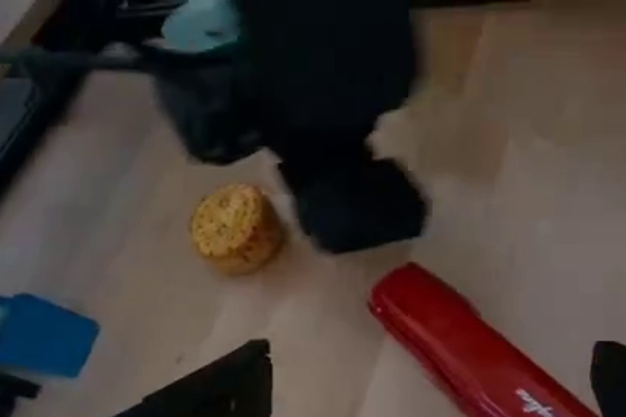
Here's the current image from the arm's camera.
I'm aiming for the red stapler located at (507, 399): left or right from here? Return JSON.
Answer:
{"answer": "right"}
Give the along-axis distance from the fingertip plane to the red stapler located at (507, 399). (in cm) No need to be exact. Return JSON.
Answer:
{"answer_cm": 9}
